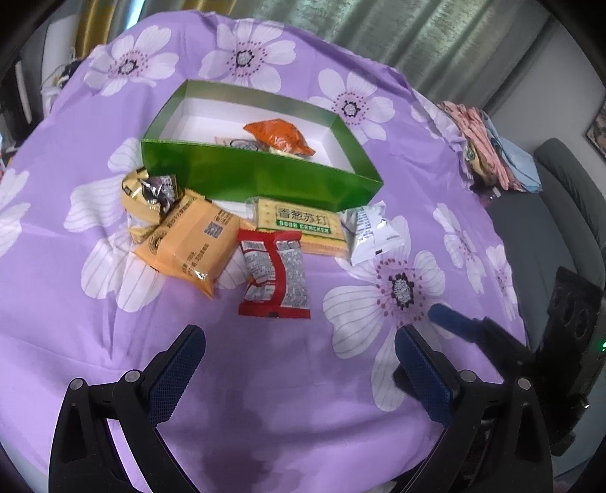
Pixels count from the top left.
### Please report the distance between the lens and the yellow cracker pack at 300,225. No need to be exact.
The yellow cracker pack at 300,225 sits about 10 inches away.

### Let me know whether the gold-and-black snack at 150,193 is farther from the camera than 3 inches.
Yes

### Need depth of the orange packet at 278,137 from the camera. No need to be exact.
Close to 11 inches.

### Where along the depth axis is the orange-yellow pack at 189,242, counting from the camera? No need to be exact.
7 inches or so.

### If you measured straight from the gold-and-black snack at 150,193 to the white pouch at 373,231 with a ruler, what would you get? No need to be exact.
I get 9 inches.

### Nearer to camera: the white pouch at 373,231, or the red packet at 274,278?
The red packet.

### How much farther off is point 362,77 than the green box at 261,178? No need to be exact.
It's 9 inches farther away.

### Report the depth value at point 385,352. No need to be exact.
Point 385,352 sits about 8 inches away.

